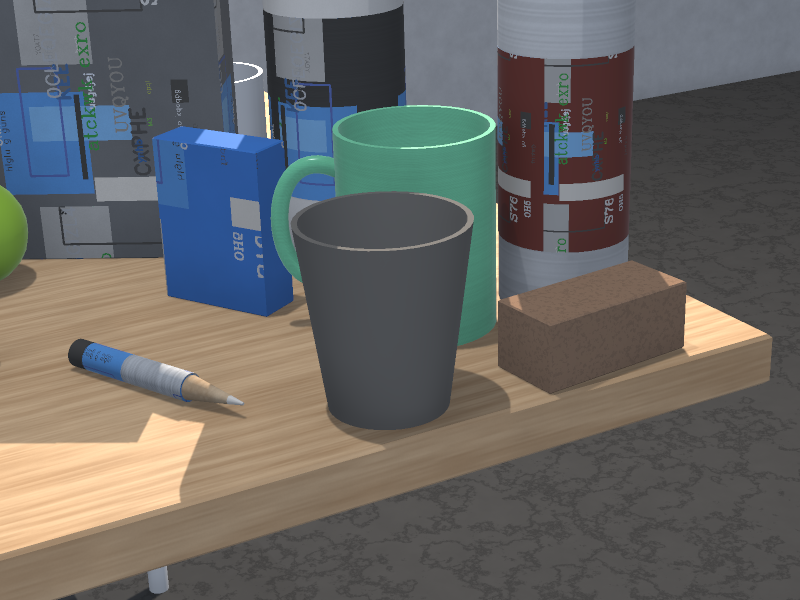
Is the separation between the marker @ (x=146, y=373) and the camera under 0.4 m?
No

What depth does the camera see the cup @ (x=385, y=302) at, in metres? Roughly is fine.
0.68 m

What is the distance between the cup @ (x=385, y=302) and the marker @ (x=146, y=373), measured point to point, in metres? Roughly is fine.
0.15 m

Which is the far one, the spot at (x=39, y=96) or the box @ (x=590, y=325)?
The spot at (x=39, y=96)

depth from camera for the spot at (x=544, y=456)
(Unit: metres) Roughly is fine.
2.45 m

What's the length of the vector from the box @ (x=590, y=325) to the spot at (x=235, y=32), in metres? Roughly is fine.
3.26 m

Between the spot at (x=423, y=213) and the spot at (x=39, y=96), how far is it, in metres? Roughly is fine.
0.30 m

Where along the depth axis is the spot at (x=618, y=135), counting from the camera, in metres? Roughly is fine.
0.81 m

